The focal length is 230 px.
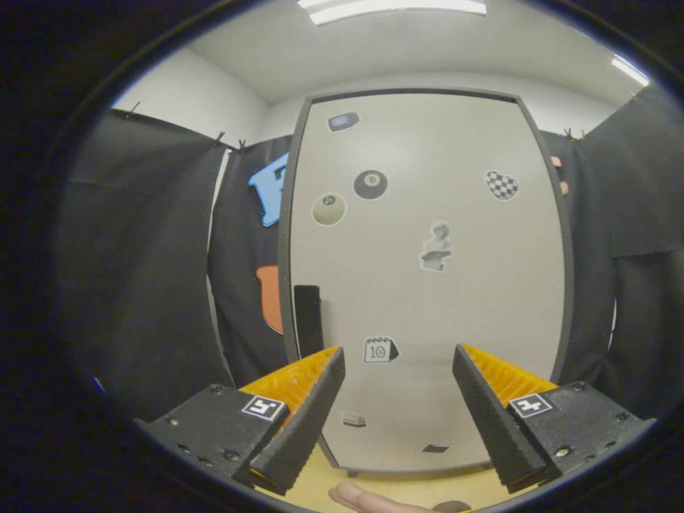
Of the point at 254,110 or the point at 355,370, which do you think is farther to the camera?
the point at 254,110

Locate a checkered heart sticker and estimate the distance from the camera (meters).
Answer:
(502,186), 0.229 meters

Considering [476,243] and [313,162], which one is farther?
[313,162]

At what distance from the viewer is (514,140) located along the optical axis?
227 millimetres

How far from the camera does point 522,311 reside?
0.21 meters

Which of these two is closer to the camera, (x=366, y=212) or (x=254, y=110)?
(x=366, y=212)

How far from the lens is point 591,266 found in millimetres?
565

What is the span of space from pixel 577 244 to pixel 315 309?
108.4 centimetres

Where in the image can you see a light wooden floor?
(399, 488)

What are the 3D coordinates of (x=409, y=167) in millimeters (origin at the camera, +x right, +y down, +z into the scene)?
(80, -130, 267)

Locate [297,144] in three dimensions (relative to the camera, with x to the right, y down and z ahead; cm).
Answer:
(-7.8, -19.6, 32.0)

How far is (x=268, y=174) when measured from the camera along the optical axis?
3.635 ft

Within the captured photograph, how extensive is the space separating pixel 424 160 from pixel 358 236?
141 mm

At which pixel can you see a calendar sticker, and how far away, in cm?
(380, 349), 25.4 cm

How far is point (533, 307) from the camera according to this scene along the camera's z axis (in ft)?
0.67

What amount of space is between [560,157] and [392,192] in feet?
3.60

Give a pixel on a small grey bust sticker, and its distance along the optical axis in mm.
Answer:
(435, 246), 248 mm

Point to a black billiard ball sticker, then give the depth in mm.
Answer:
[371, 184], 279 mm

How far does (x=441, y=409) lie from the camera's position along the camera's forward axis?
0.23m

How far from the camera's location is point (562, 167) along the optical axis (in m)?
0.63

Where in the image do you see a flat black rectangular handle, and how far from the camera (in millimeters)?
(308, 318), 251 millimeters

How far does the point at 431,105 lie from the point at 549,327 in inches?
15.98

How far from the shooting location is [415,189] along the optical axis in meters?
0.26
